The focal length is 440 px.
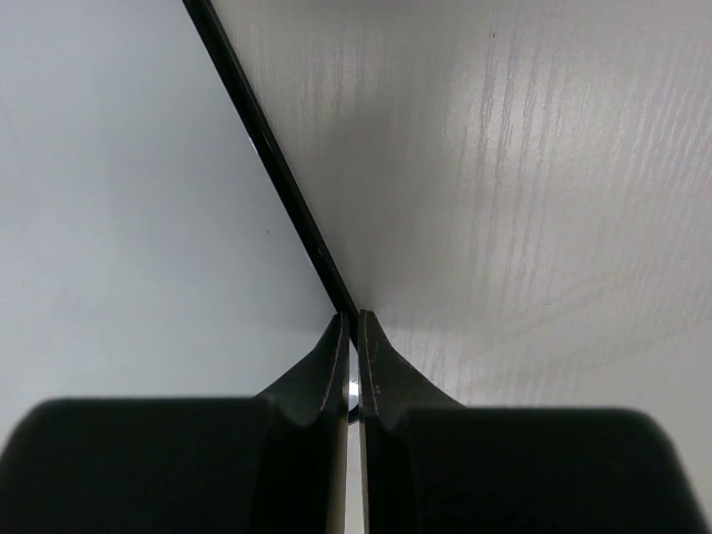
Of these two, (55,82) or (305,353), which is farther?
(305,353)

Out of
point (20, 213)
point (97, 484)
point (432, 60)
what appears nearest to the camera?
point (97, 484)

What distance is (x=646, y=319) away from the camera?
0.14 m

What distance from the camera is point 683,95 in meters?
0.11

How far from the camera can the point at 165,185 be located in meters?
0.13

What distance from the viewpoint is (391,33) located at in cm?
10.8

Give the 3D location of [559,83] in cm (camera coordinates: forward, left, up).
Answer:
(11.0, -5.1, 4.8)

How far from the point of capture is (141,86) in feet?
0.39

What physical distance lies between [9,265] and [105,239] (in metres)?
0.04

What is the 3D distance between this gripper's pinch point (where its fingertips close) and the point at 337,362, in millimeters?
51

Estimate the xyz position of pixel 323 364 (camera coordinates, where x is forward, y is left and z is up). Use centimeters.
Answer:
(9.8, 0.8, -2.1)

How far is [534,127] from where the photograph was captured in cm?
11.5

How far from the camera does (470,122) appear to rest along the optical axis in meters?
0.12

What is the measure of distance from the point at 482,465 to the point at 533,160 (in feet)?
0.35

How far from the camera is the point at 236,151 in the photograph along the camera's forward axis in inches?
4.88

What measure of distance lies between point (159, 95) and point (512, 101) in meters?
0.10

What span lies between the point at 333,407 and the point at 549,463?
0.153 feet

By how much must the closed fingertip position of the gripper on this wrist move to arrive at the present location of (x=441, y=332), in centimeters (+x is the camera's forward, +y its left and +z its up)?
(-0.4, -2.9, -0.2)

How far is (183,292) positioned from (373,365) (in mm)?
81

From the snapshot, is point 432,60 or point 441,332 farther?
point 441,332

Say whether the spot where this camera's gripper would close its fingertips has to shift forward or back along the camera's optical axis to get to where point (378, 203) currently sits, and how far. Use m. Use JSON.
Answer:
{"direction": "back", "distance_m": 0.022}

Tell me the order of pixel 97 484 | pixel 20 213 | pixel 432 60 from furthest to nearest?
pixel 20 213, pixel 432 60, pixel 97 484

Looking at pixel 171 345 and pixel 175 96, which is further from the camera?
pixel 171 345

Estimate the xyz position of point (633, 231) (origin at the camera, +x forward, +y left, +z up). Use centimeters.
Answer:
(12.5, -8.0, 1.2)

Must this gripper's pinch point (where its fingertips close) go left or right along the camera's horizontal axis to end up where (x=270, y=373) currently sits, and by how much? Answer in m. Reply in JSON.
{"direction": "left", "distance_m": 0.030}

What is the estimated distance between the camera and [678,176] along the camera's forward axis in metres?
0.12

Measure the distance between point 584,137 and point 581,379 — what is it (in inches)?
3.27
